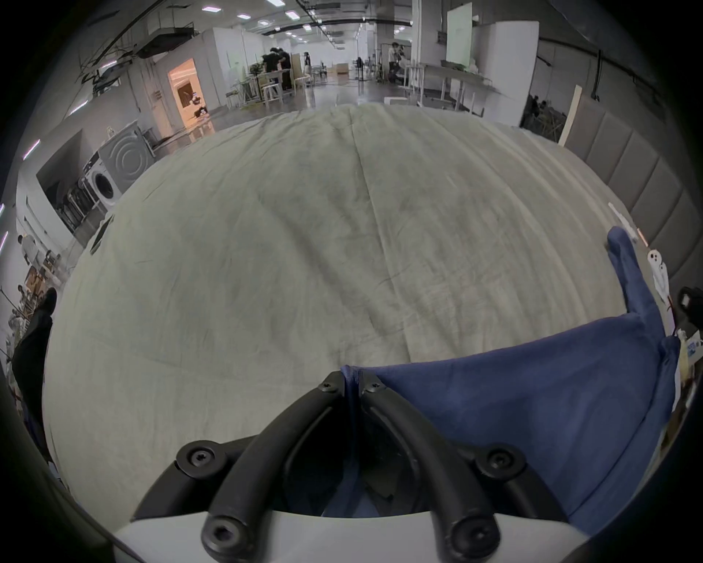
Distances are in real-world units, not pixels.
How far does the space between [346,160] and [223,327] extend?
255 millimetres

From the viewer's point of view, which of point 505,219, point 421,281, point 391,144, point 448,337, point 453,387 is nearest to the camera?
point 453,387

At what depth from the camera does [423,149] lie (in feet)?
0.928

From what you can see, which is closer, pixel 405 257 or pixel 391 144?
pixel 405 257

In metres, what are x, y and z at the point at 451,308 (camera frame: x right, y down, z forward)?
(0.071, 0.019, 0.139)

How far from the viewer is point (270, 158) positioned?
0.287m

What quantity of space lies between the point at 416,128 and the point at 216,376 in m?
0.509

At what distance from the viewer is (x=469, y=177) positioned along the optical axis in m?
0.236

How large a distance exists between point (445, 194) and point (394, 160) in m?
0.096

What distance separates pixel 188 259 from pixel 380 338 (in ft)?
0.684

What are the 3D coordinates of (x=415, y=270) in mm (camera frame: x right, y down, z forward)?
(49, -9, 157)

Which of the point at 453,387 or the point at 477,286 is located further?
the point at 477,286

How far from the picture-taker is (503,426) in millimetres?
86

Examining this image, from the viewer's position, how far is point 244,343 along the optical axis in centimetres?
13.1

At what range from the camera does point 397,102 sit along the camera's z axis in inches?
81.20

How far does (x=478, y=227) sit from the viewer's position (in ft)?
0.597

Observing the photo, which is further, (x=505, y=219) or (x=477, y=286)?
(x=505, y=219)

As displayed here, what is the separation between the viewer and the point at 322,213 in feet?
0.647

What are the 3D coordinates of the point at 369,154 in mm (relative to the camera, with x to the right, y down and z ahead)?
(26, -187, 270)

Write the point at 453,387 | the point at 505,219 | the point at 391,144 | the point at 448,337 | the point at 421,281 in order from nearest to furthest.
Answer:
the point at 453,387 → the point at 448,337 → the point at 421,281 → the point at 505,219 → the point at 391,144

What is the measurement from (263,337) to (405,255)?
12.5 cm

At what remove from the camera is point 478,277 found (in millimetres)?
151

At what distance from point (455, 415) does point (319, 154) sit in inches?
13.58
